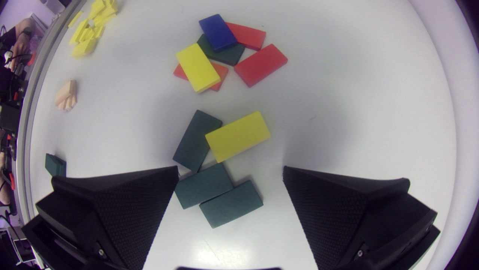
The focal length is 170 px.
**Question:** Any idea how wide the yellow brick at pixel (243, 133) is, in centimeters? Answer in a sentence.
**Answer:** Width-wise, the yellow brick at pixel (243, 133) comes in at 2.1 cm.

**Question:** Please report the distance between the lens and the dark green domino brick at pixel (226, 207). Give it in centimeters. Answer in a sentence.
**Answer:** The camera is separated from the dark green domino brick at pixel (226, 207) by 11.2 cm.

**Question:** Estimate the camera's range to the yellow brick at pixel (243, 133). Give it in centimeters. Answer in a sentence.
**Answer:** The yellow brick at pixel (243, 133) is at a depth of 11.9 cm.

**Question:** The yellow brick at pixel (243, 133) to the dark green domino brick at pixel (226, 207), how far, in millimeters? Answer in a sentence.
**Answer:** Going straight from the yellow brick at pixel (243, 133) to the dark green domino brick at pixel (226, 207) covers 54 mm.

